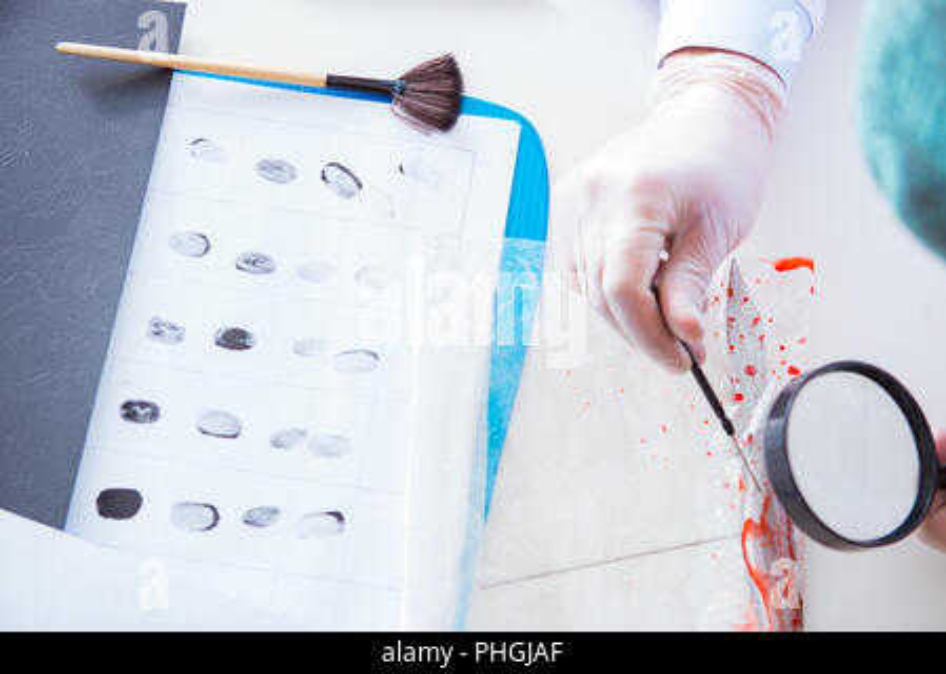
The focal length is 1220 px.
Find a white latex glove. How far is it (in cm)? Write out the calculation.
Pixel: (671, 199)
Edge pixels: (616, 325), (738, 55)
Span in pixels = sqrt((738 - 616)^2 + (325 - 55)^2) = 296 px
True span: about 14.9 cm
Depth = focal length * true span / span in pixels = 1220 * 14.9 / 296 = 61.4 cm
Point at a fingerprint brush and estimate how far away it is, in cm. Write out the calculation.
Pixel: (407, 89)
Edge pixels: (57, 47), (462, 97)
Span in pixels = sqrt((462 - 57)^2 + (97 - 47)^2) = 408 px
True span: about 22.5 cm
Depth = focal length * true span / span in pixels = 1220 * 22.5 / 408 = 67.3 cm
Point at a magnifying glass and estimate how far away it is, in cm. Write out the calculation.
Pixel: (852, 458)
Edge pixels: (810, 373), (896, 540)
Span in pixels = sqrt((896 - 810)^2 + (540 - 373)^2) = 188 px
True span: about 8.5 cm
Depth = focal length * true span / span in pixels = 1220 * 8.5 / 188 = 55.2 cm
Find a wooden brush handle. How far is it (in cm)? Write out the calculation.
Pixel: (190, 64)
Edge pixels: (57, 47), (325, 83)
Span in pixels = sqrt((325 - 57)^2 + (83 - 47)^2) = 270 px
True span: about 14.8 cm
Depth = focal length * true span / span in pixels = 1220 * 14.8 / 270 = 66.9 cm
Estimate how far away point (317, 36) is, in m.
0.686
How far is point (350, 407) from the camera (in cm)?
62.9
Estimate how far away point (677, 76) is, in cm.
65.7
